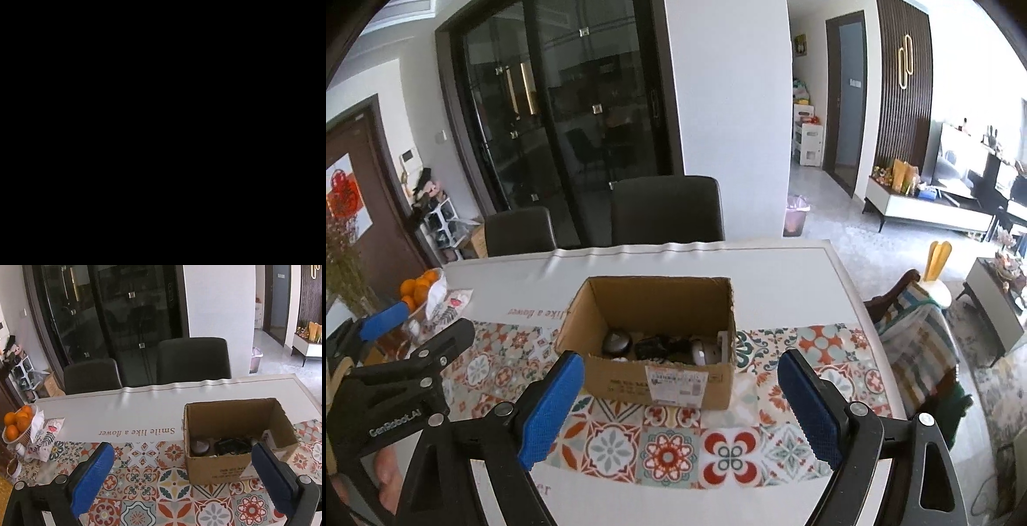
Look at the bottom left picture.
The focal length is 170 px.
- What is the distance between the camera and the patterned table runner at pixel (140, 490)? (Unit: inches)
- Maybe 15.8 inches.
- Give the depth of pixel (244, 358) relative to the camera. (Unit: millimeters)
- It's about 1512 millimeters away.
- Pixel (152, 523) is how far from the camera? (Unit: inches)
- Pixel (152, 523) sits about 12.8 inches away.
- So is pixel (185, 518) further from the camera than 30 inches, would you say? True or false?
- False.
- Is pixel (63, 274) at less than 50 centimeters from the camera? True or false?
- False.
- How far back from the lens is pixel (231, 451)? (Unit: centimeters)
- It's 39.4 centimeters away.
